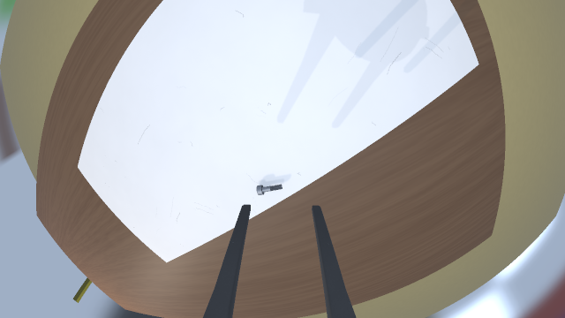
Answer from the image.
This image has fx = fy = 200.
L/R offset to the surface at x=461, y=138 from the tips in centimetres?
right: 19
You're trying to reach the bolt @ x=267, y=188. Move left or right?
left
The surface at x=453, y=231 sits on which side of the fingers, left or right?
right
